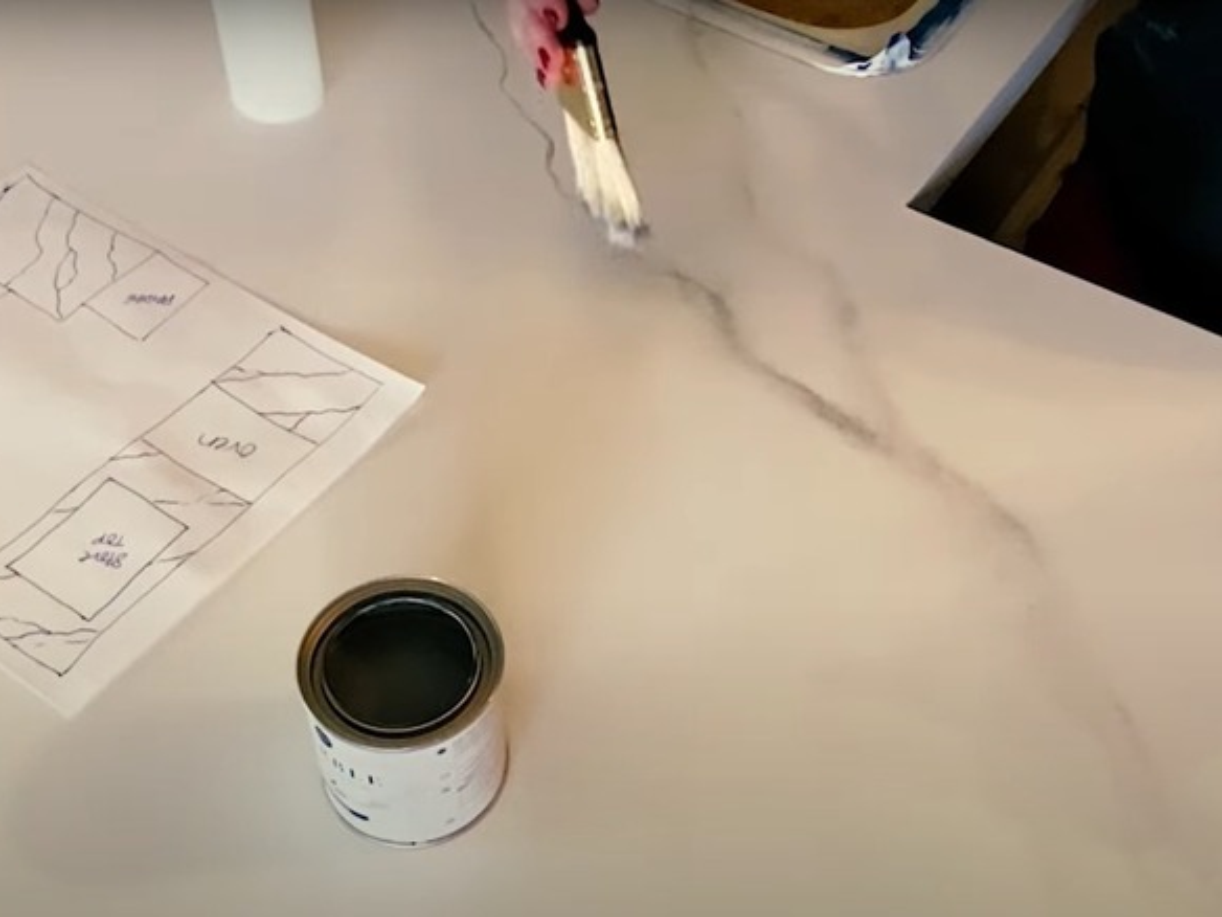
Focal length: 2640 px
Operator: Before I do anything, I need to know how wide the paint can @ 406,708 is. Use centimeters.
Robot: 8.0 centimeters, roughly.
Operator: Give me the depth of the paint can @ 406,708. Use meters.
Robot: Around 1.146 meters.
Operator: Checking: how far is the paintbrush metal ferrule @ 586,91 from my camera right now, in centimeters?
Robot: Around 135.4 centimeters.
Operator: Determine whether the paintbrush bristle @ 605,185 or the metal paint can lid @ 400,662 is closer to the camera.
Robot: The metal paint can lid, I think.
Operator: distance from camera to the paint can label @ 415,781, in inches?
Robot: 44.5 inches or so.
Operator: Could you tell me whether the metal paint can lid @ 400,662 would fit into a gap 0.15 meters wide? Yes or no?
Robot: yes
